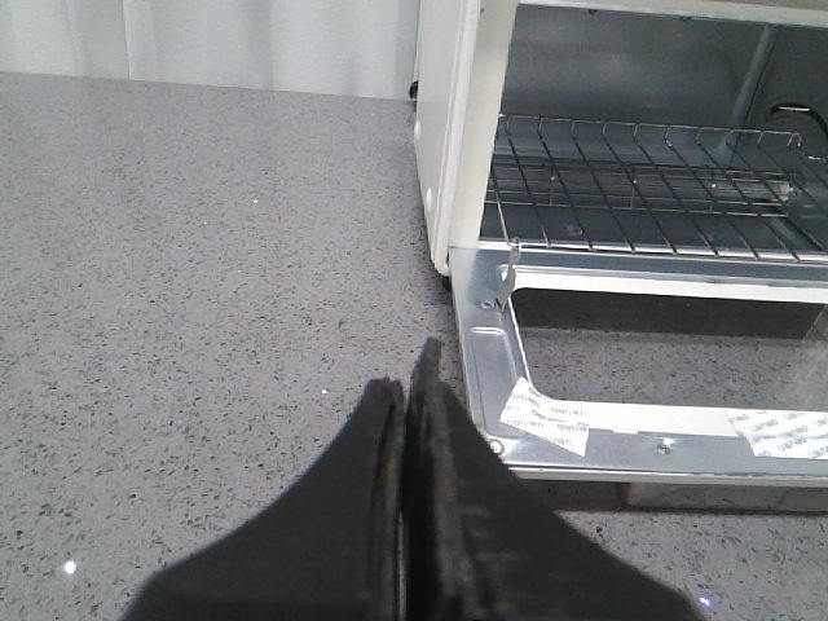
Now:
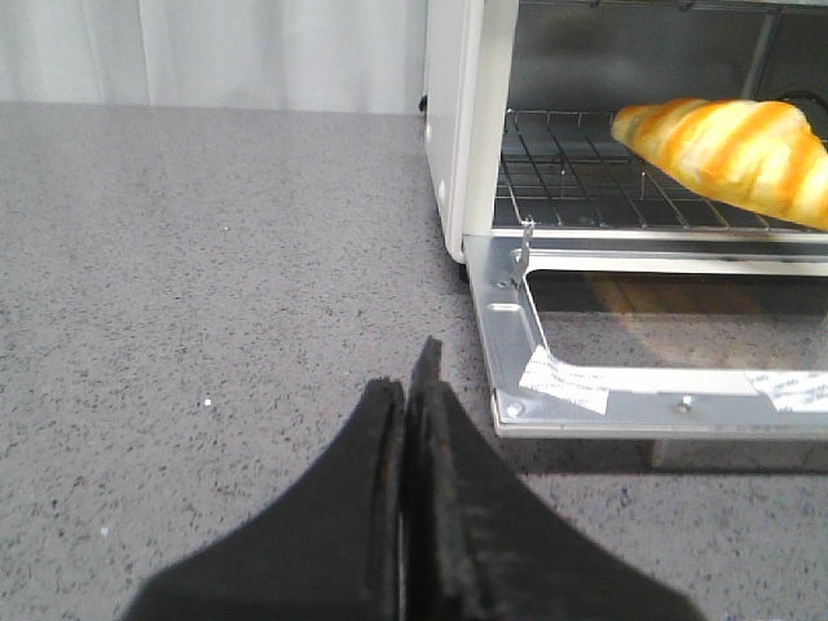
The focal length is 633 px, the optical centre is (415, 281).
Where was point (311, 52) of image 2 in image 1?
[299, 30]
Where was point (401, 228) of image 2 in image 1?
[386, 228]
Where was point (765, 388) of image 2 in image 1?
[744, 429]
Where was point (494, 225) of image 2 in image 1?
[481, 237]
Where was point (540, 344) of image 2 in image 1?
[522, 375]
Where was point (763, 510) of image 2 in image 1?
[735, 554]
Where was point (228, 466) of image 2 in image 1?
[199, 495]
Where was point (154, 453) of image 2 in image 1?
[124, 478]
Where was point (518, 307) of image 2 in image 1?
[501, 331]
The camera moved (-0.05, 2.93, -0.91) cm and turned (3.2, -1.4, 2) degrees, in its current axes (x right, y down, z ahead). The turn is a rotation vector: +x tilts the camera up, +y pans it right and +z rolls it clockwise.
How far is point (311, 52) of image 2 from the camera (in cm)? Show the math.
In image 1: (299, 30)
Lens distortion: small
With the camera's turn undone = (299, 30) rotated by (-3.2, 1.4, -2) degrees = (309, 75)
Shift in y = 75 - 52 = 23 px
Pixels from centre = 75 - 281 = -206 px
Depth = (focal length × move down - pixels from centre × move ahead) / shift = (633 × 2.93 - (-206) × (-0.91)) / 23 = (1854.69 - 187.46) / 23 = 1667.23 / 23 = 72.5 cm
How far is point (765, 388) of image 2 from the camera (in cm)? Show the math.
In image 1: (744, 429)
Lens distortion: small
With the camera's turn undone = (744, 429) rotated by (-3.2, 1.4, -2) degrees = (775, 457)
Shift in y = 457 - 388 = 69 px
Pixels from centre = 457 - 281 = 176 px
Depth = (focal length × move down - pixels from centre × move ahead) / shift = (633 × 2.93 - 176 × (-0.91)) / 69 = (1854.69 - (-160.16)) / 69 = 2014.85 / 69 = 29.2 cm
